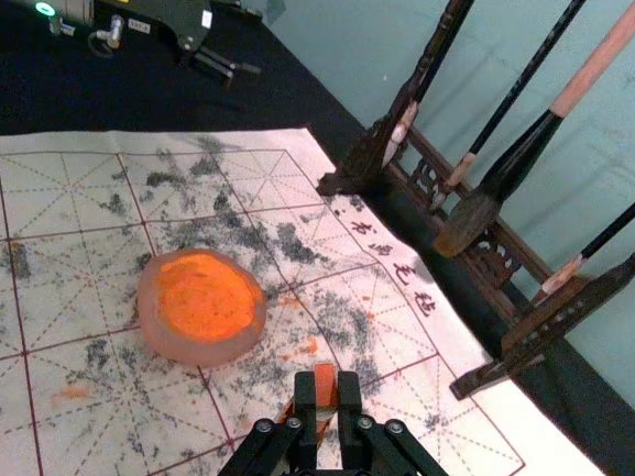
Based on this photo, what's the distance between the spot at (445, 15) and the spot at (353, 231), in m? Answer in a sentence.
As the crow flies, the spot at (445, 15) to the spot at (353, 231) is 0.214 m.
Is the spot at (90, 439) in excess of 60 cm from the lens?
no
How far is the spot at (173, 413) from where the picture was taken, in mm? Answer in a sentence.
The spot at (173, 413) has a depth from the camera of 266 mm.
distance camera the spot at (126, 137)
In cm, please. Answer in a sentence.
The depth of the spot at (126, 137) is 44.5 cm.
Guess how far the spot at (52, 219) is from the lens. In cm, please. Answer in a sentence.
The distance between the lens and the spot at (52, 219) is 34.2 cm.
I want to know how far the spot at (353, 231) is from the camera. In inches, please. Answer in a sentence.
From the viewpoint of this photo, the spot at (353, 231) is 18.0 in away.
